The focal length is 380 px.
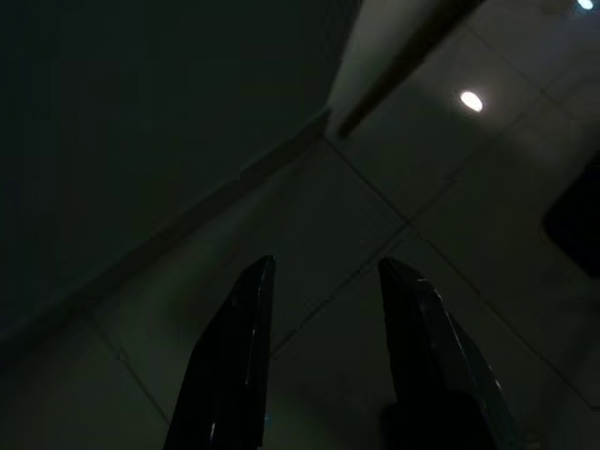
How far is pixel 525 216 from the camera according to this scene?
902 mm

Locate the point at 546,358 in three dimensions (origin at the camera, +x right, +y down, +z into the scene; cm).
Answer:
(52.3, 28.9, 79.6)

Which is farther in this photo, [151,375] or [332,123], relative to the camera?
[332,123]

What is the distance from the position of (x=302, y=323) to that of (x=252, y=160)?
330 millimetres

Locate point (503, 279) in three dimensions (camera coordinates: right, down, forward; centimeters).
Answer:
(45.3, 12.5, 83.5)

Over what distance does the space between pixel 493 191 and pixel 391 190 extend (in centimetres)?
26.4

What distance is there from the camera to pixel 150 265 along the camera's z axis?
0.76 m

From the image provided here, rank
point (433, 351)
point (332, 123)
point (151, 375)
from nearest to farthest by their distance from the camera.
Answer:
point (433, 351), point (151, 375), point (332, 123)

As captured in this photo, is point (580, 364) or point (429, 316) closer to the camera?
point (429, 316)

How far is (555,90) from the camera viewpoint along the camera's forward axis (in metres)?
1.07

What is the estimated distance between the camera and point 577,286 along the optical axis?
0.86m

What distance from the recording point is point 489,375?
7.0cm

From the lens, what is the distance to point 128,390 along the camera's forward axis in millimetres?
666

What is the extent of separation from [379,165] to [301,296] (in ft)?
1.20

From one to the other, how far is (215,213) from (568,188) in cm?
87.8

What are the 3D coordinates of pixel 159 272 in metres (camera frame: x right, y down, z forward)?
(-0.285, 0.098, 0.756)

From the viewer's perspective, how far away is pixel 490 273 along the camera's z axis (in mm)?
835

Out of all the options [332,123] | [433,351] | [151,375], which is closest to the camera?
[433,351]

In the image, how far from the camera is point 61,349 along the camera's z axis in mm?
703

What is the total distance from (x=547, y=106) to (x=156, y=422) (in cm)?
121.8

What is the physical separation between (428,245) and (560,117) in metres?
0.59

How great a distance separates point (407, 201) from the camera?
86.5 cm

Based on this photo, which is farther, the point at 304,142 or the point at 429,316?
the point at 304,142
